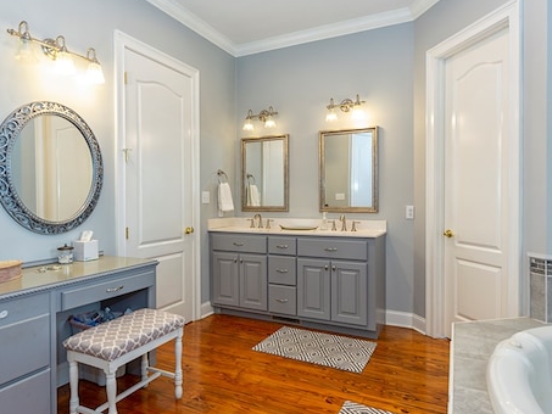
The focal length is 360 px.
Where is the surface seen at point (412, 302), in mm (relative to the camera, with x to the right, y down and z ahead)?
(1213, 853, 3217)

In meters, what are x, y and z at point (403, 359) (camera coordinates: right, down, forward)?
(0.91, 1.09, 2.57)

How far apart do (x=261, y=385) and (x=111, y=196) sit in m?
1.63

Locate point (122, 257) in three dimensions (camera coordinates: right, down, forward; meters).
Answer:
(-1.03, 0.34, 2.39)

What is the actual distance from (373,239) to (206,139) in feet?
6.01

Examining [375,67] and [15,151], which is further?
[375,67]

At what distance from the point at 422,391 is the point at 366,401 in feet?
1.23

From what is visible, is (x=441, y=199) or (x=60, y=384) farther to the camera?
(x=441, y=199)

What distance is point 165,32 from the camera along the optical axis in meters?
3.03

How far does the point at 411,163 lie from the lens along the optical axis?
10.5ft

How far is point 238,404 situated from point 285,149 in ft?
8.05

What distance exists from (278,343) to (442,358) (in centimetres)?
121

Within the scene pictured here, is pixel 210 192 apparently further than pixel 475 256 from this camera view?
Yes

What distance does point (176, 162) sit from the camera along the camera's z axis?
315cm

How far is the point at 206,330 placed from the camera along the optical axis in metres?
3.12

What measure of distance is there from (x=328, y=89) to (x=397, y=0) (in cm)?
91

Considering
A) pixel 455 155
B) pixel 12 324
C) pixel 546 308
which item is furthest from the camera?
pixel 455 155

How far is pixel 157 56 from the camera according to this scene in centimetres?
294

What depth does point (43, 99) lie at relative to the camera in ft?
6.88

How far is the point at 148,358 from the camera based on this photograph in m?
2.29

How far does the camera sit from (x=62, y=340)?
2.15 m

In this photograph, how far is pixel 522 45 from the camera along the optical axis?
84.3 inches

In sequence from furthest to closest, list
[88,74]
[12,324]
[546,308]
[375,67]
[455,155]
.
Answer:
[375,67] > [455,155] > [88,74] > [546,308] > [12,324]
